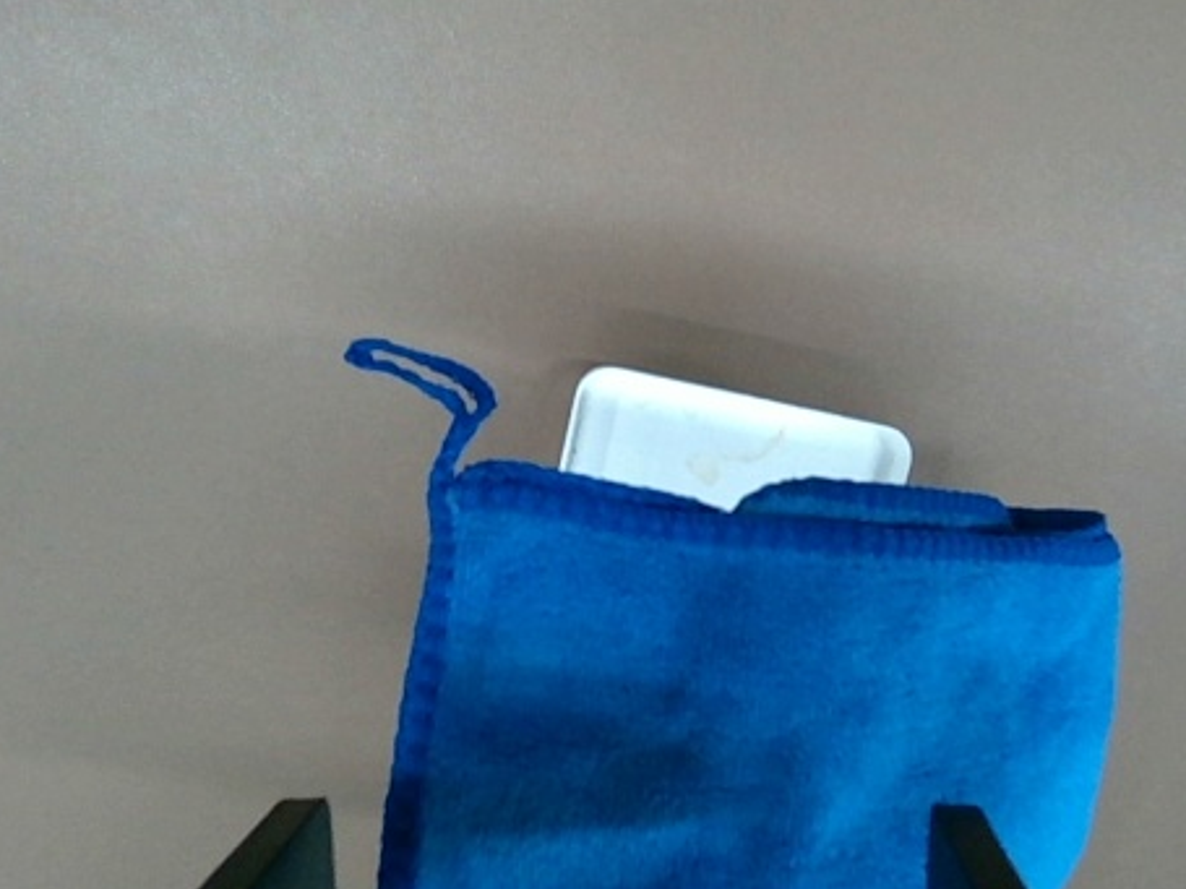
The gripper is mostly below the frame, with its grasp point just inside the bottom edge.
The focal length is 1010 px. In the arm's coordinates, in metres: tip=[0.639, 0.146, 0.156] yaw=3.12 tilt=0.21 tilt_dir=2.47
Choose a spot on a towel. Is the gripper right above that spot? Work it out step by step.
Towel: pixel (689, 718)
Where the gripper would land: (630, 865)
Error right in the picture ≈ 0.011 m
Error up in the picture ≈ 0.022 m
Picture right, in the arm's axes = (cos(yaw), sin(yaw)) = (cos(3.12), sin(3.12)) = (-1.000, 0.022)
Picture up, in the arm's axes = (-sin(yaw), cos(yaw)) = (-0.022, -1.000)
Move = error right × picture right + error up × picture up = 0.011 × (-1.000, 0.022) + 0.022 × (-0.022, -1.000) = (-0.011, -0.022) m
Goal = tip + move = (0.639, 0.146) + (-0.011, -0.022) = (0.628, 0.124) m
Length of the move = √((-0.011)² + (-0.022)²) = 0.025 m
Lined up (within 0.02 m)? 0.025 ≥ 0.02, so no
